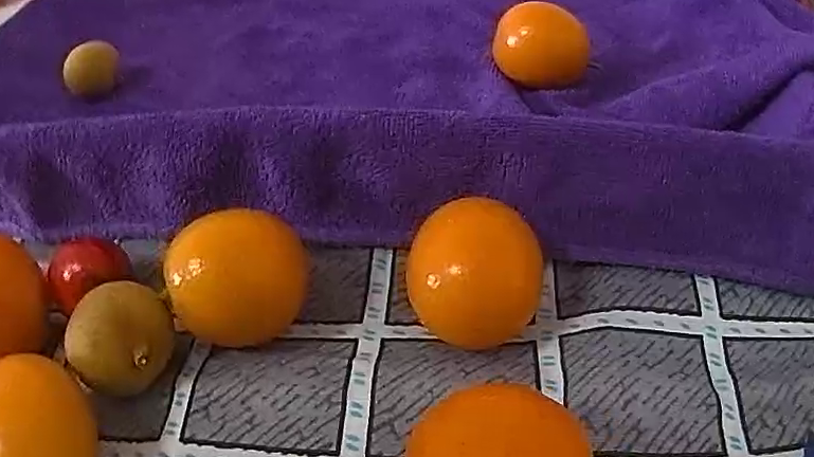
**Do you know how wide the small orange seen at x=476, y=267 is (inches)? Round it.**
1

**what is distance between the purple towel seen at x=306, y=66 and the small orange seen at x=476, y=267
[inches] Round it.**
6

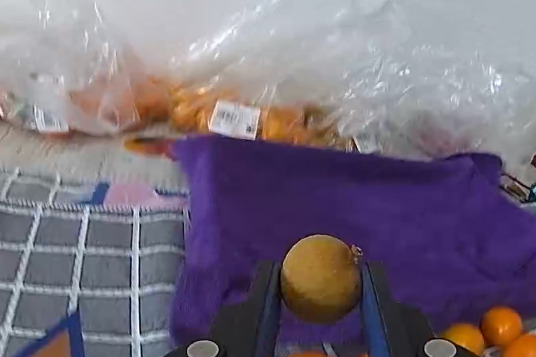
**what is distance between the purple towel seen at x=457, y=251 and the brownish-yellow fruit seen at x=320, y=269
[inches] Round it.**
12

